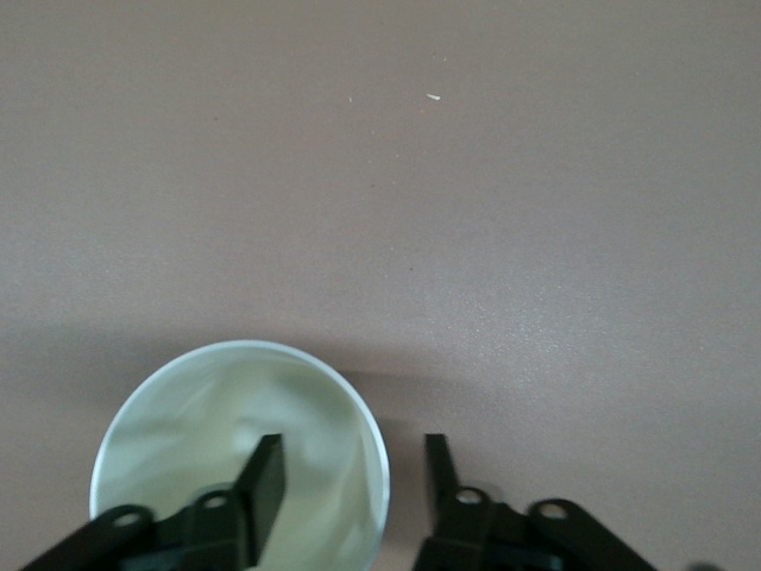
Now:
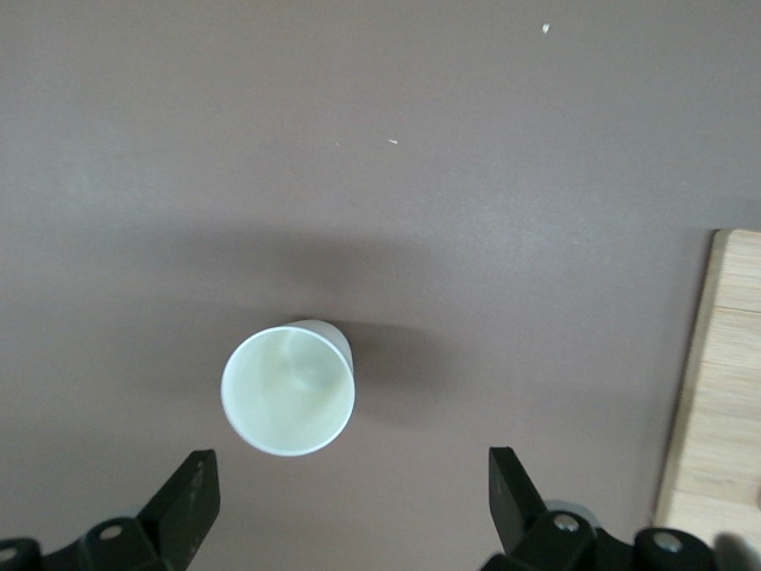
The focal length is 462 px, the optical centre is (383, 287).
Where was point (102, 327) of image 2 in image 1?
out of view
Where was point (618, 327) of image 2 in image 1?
out of view
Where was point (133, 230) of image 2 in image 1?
[15, 219]
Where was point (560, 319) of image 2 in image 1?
[710, 368]
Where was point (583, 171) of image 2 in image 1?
[718, 141]
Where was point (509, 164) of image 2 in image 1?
[606, 130]
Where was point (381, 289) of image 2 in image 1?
[412, 318]
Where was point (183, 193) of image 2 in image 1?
[105, 165]
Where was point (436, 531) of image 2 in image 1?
out of view
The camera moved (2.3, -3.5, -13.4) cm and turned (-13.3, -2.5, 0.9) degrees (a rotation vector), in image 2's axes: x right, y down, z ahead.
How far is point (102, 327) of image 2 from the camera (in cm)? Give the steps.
In image 1: out of view, so can't triangulate
Depth ≈ 35.2 cm
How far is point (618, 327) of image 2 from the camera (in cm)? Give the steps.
In image 1: out of view, so can't triangulate
Depth ≈ 32.3 cm
